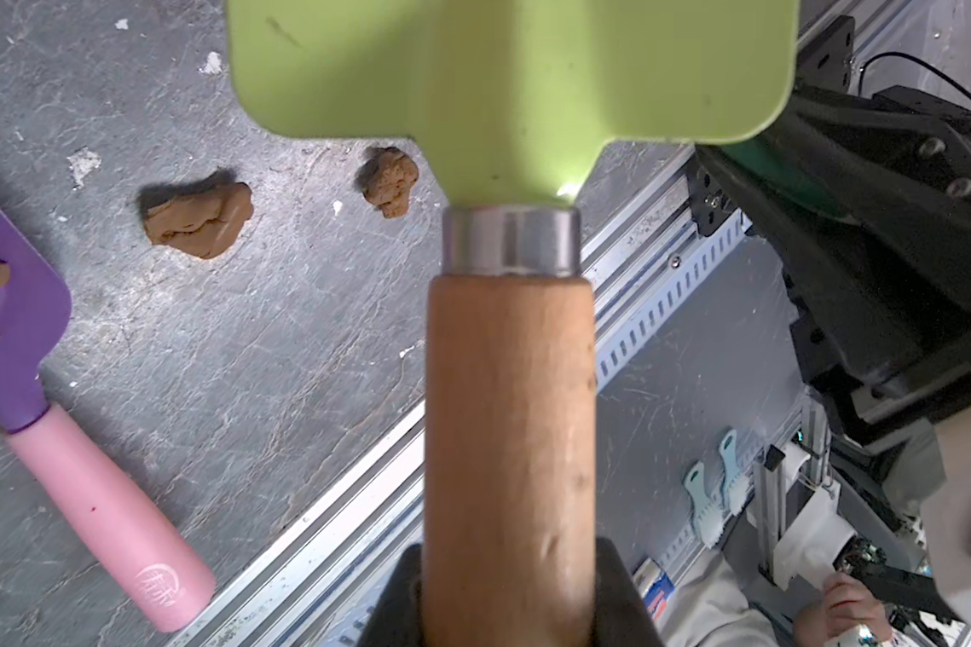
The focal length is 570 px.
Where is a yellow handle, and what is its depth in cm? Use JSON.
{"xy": [506, 592], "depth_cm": 5.5}
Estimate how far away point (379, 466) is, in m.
0.324
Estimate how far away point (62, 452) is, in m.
0.196
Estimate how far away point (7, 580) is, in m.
0.223
